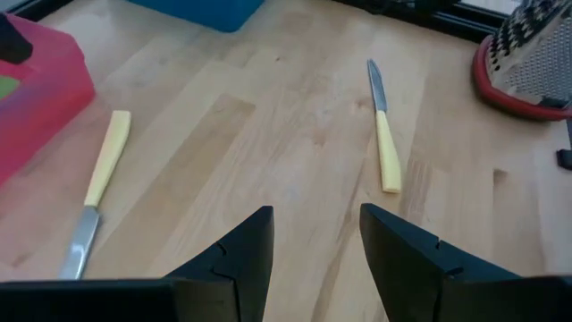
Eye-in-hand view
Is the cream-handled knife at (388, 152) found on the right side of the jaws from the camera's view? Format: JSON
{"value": true}

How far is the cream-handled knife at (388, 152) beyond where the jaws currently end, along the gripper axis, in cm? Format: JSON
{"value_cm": 21.1}

